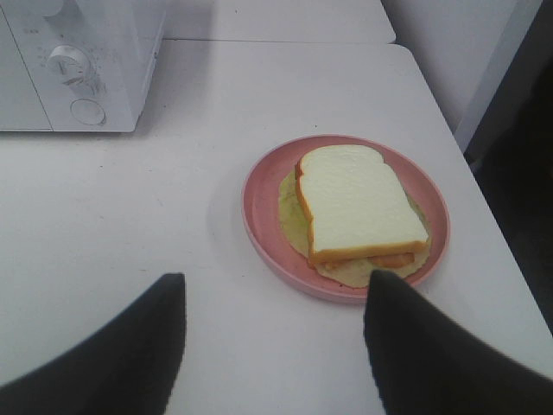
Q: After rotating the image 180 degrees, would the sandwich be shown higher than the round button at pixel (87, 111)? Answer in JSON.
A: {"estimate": "yes"}
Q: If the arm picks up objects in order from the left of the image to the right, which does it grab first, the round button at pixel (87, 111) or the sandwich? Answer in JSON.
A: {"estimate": "the round button"}
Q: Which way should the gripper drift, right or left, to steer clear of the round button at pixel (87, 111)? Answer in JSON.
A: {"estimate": "right"}
